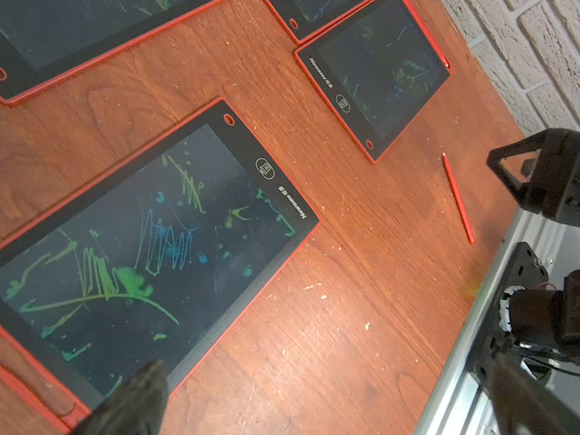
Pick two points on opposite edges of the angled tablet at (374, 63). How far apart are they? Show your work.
Actual size: about 13.8 cm
Edge pixels: (346, 18), (411, 120)
Size in the image = sqrt((411 - 346)^2 + (120 - 18)^2) = 121 px
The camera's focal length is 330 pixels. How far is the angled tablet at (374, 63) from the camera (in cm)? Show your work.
Distance = focal length * actual size / size in the image = 330 * 13.8 / 121 = 37.6 cm
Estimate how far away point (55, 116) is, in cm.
23.4
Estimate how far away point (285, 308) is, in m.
0.286
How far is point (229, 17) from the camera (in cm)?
31.8
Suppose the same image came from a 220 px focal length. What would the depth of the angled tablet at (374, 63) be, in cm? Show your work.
Distance = focal length * actual size / size in the image = 220 * 13.8 / 121 = 25.1 cm
